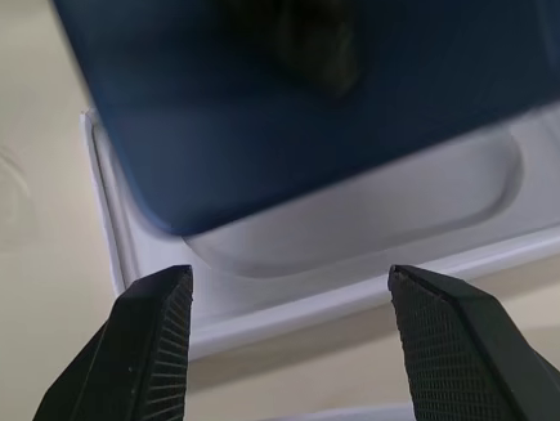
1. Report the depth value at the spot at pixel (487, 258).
16.3 cm
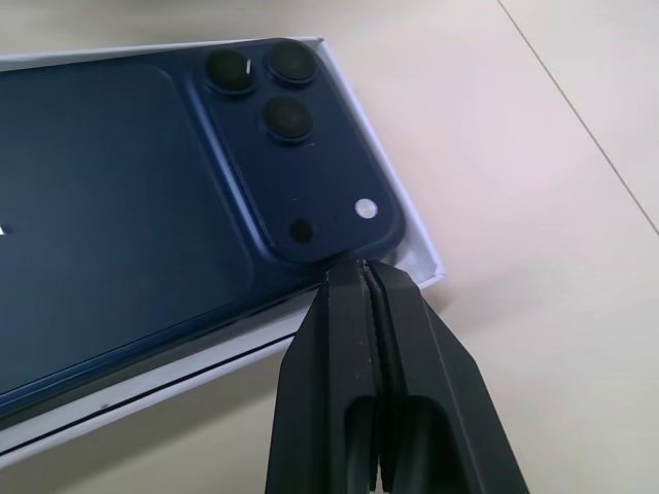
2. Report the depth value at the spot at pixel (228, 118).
11.5 cm
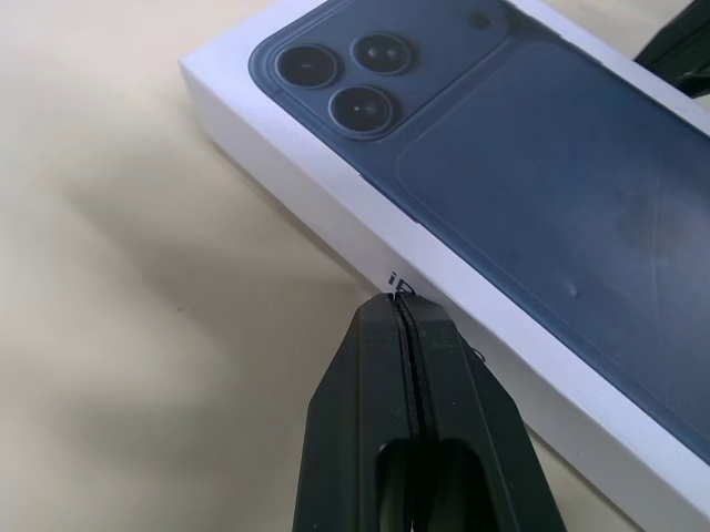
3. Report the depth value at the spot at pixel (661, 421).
8.2 cm
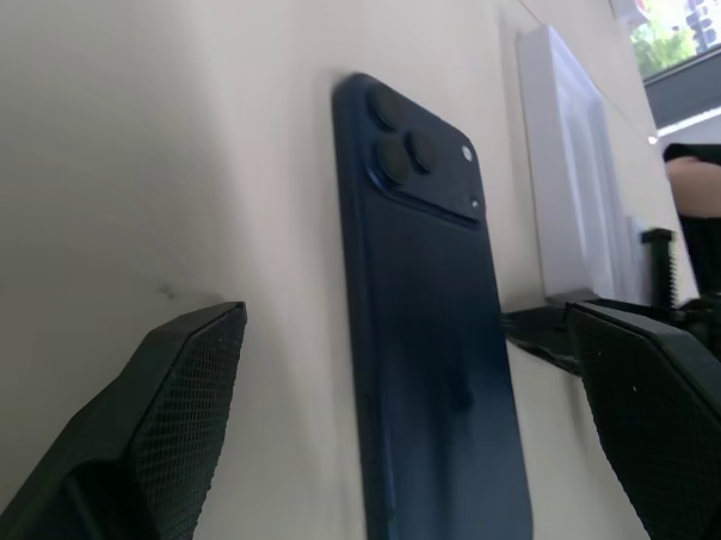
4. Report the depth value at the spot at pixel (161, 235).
9.4 cm
